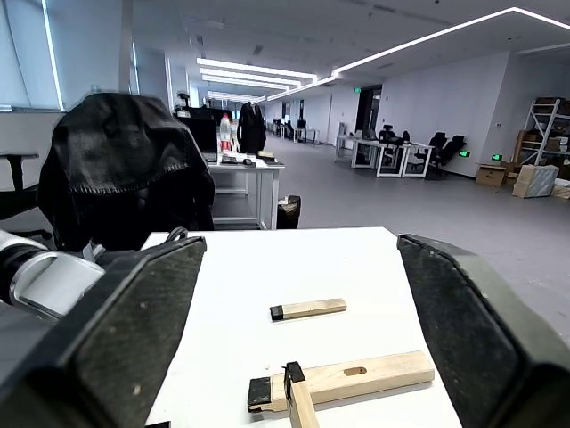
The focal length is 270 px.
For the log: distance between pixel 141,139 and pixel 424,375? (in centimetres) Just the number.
105.3

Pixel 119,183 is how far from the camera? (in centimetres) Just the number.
95.4

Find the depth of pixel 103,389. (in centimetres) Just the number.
5.2

